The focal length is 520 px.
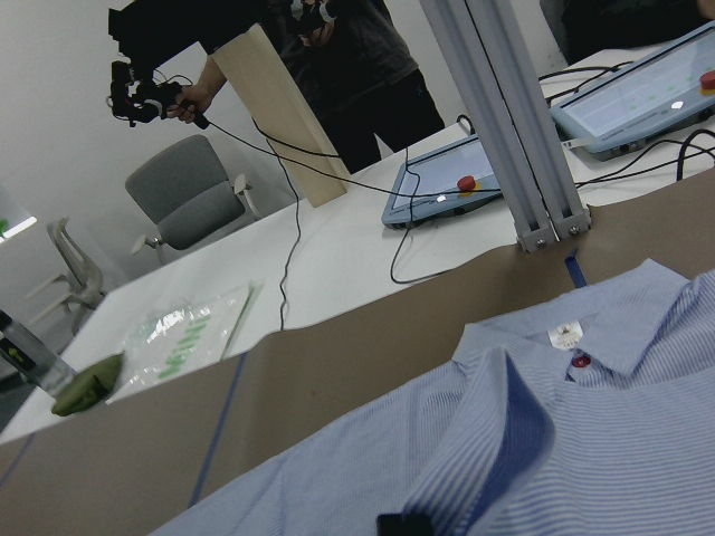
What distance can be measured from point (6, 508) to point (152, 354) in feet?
1.33

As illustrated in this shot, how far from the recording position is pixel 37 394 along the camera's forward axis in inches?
46.39

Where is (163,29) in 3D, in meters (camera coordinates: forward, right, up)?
(1.031, -0.390, 0.474)

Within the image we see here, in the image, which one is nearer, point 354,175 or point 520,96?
point 520,96

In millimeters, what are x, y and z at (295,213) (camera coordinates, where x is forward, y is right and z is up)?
(1250, -153, 127)

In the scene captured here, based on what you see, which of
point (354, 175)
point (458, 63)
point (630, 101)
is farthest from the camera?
point (354, 175)

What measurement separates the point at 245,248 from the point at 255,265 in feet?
0.41

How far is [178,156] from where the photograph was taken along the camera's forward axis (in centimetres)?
235.5

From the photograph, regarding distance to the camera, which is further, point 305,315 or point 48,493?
point 305,315

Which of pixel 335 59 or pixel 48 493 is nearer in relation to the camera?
pixel 48 493

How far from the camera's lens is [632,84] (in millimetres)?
843

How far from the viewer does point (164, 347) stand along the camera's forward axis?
1.04 m

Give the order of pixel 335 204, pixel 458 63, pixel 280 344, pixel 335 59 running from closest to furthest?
pixel 458 63
pixel 280 344
pixel 335 204
pixel 335 59

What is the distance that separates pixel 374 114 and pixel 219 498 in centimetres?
119.9

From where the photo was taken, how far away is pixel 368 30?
136.9 centimetres

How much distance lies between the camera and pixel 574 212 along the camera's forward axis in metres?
0.49

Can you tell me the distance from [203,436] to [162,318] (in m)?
0.65

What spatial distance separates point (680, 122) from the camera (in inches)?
28.25

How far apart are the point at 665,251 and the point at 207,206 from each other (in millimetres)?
2175

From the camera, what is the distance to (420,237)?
872mm

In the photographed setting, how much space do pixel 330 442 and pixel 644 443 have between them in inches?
9.93

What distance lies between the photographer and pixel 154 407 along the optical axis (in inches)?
26.40

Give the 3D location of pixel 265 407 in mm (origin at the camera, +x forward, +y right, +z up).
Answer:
(553, -100, -151)
